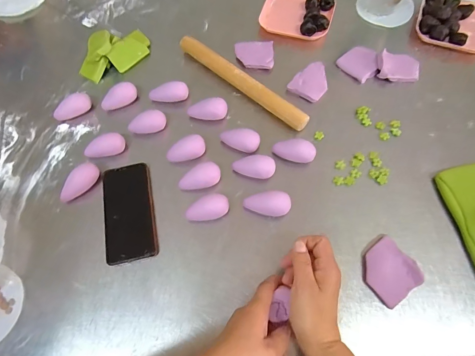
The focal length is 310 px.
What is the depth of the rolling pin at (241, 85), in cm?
57.5
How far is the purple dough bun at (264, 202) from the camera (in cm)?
47.2
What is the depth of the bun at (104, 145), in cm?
52.5
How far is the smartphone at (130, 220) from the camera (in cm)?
48.2
